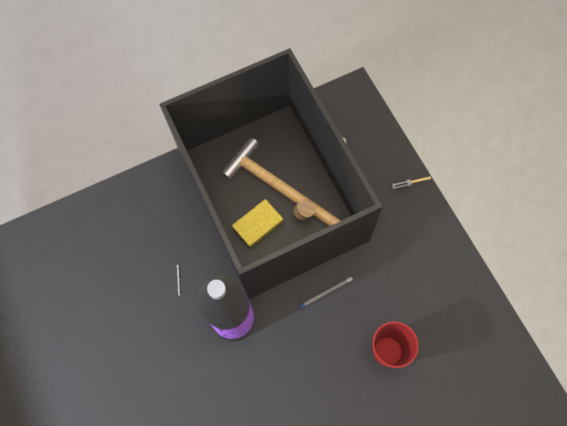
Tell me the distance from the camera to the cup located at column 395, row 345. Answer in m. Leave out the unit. 1.27
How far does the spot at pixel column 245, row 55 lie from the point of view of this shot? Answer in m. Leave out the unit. 2.58
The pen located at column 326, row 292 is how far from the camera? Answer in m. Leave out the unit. 1.30
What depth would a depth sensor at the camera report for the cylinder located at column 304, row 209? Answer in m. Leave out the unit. 1.32
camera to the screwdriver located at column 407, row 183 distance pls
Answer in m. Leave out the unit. 1.38
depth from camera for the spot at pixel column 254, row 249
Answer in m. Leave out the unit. 1.35
